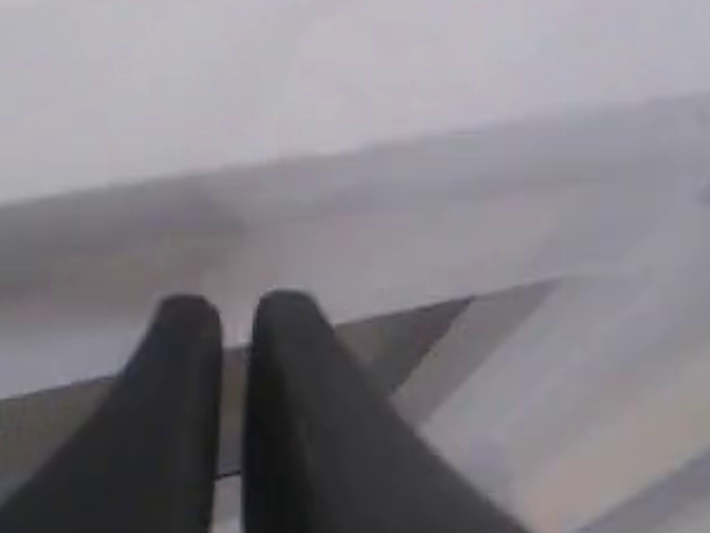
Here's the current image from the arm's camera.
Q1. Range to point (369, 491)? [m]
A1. From the viewpoint of this photo, point (369, 491) is 0.081 meters away.

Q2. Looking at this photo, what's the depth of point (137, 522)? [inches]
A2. From where the picture was taken, point (137, 522) is about 3.0 inches away.

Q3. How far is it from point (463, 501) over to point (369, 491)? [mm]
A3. The 3D distance between point (463, 501) and point (369, 491) comes to 6 millimeters.

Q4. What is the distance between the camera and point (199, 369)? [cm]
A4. Looking through the camera, point (199, 369) is about 10.2 centimeters away.

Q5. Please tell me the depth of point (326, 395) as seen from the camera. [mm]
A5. The range from the camera to point (326, 395) is 96 millimeters.

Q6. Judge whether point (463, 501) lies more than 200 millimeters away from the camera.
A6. No

